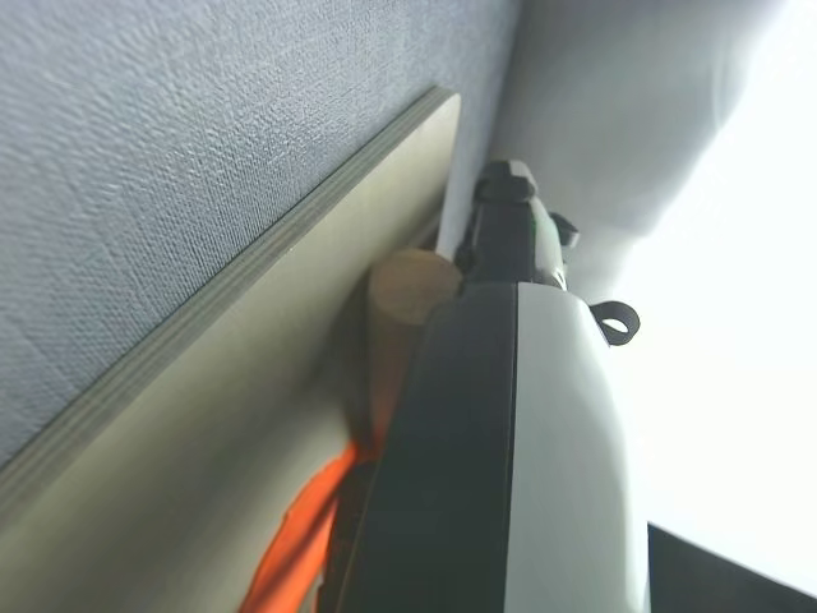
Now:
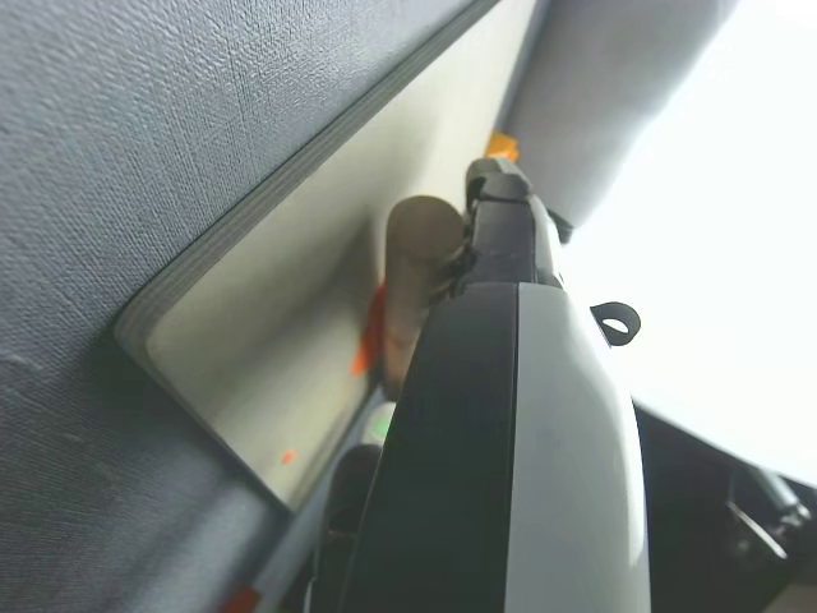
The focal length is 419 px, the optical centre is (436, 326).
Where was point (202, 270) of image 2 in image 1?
moved
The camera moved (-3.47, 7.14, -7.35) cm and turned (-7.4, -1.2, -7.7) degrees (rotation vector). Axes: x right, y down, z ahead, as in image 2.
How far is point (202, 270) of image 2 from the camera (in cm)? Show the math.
In image 1: it moved, so can't triangulate
Estimated depth ≈ 8.8 cm
